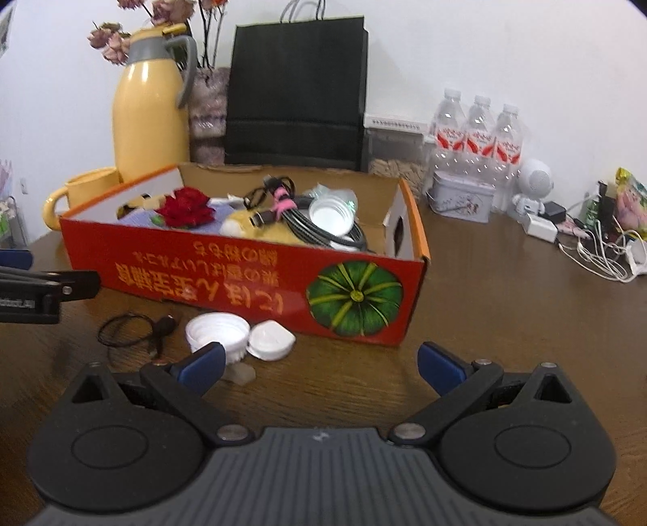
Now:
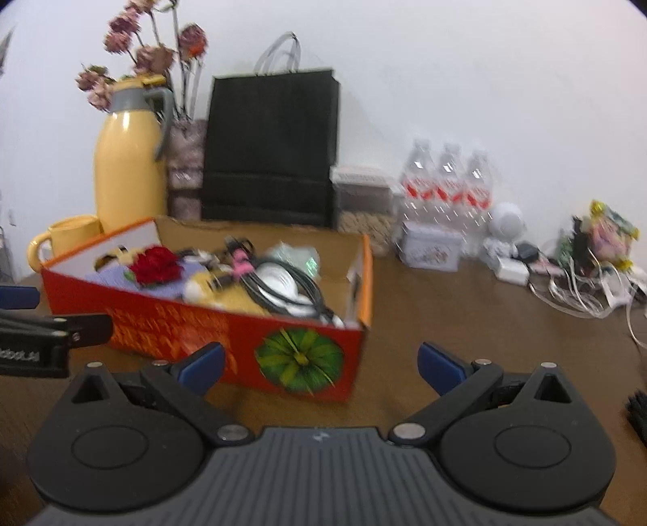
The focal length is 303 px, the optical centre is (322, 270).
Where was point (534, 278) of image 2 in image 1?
[561, 238]
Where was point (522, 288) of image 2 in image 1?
[551, 245]
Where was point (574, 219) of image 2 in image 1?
[600, 183]
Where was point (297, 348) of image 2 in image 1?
[354, 283]
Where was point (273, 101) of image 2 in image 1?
[300, 48]
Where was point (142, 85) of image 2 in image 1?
[162, 34]
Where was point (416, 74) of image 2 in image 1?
[445, 27]
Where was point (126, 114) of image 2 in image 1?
[145, 64]
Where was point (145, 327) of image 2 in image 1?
[179, 270]
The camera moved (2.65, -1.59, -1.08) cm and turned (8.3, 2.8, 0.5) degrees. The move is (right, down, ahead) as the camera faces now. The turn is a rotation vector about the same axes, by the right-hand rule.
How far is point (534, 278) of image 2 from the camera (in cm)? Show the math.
In image 1: (561, 238)
Lens distortion: too large to triangulate
Depth ≈ 49.5 cm
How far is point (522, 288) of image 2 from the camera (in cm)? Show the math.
In image 1: (551, 245)
Lens distortion: too large to triangulate
Depth ≈ 44.6 cm
